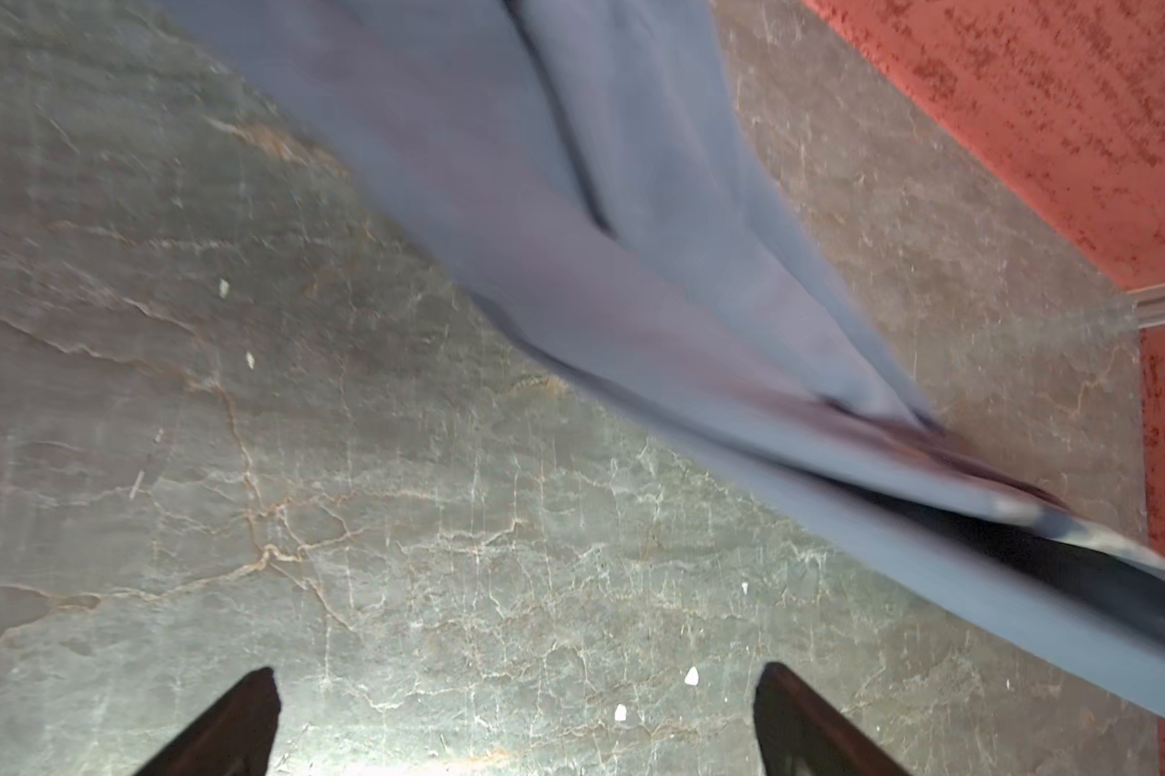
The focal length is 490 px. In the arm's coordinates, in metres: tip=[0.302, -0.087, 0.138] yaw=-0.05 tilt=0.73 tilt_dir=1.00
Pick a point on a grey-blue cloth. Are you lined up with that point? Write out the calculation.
Grey-blue cloth: pixel (533, 127)
Going straight down, the gripper lands at: (388, 587)
Gap right in the picture ≈ 0.069 m
Gap up in the picture ≈ 0.221 m
Picture right, in the arm's axes = (cos(yaw), sin(yaw)) = (cos(-0.05), sin(-0.05)) = (0.999, -0.050)
Picture up, in the arm's axes = (-sin(yaw), cos(yaw)) = (0.050, 0.999)
Move = gap right × picture right + gap up × picture up = 0.069 × (0.999, -0.050) + 0.221 × (0.050, 0.999) = (0.080, 0.217) m
Target = tip + move = (0.302, -0.087) + (0.080, 0.217) = (0.382, 0.130) m
Length of the move = √(0.080² + 0.217²) = 0.231 m
Lined up (within 0.02 m)? 0.231 ≥ 0.02, so no
